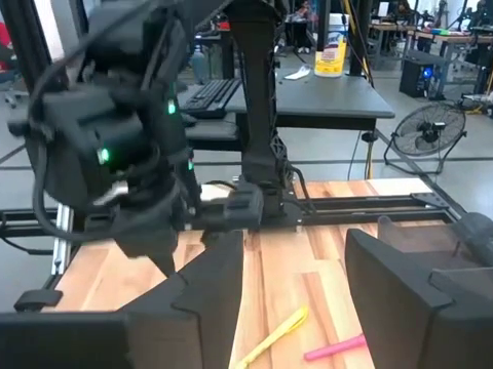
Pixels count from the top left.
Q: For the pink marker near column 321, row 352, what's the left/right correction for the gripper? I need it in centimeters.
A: right by 6.2 centimeters
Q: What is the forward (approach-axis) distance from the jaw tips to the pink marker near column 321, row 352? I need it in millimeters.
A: 228 millimeters
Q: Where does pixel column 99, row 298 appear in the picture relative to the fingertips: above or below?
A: below
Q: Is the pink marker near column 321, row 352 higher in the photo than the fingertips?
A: no
